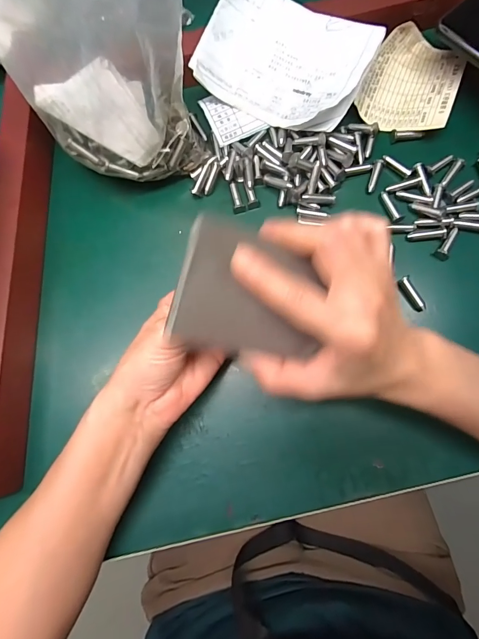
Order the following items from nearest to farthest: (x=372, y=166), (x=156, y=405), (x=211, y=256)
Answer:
1. (x=211, y=256)
2. (x=156, y=405)
3. (x=372, y=166)

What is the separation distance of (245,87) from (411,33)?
0.555 feet

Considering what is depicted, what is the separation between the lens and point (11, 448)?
0.28 meters

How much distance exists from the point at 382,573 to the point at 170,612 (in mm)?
232

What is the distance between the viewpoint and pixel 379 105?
31.2 cm

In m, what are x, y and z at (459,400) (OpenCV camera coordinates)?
(0.136, 0.048, 0.221)

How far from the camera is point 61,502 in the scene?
243 millimetres

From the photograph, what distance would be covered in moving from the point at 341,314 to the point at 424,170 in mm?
205

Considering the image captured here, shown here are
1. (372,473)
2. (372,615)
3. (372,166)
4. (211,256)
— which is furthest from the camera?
(372,615)

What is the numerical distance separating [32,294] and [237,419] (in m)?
0.20

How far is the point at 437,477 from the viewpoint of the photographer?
0.860ft

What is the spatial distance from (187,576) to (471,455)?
341mm

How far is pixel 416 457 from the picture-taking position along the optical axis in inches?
10.46

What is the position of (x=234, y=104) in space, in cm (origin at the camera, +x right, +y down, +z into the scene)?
(-0.4, -19.9, 30.6)

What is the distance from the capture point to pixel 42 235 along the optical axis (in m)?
0.32

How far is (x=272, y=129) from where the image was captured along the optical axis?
0.31m

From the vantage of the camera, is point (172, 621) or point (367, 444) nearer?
point (367, 444)

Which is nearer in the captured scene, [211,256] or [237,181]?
[211,256]

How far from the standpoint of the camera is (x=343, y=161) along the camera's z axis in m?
0.29

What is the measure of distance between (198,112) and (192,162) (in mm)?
61

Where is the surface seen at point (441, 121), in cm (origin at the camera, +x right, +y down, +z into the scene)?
(17.8, -17.4, 28.4)

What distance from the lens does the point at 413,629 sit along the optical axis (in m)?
0.33

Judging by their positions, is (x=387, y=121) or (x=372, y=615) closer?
(x=387, y=121)
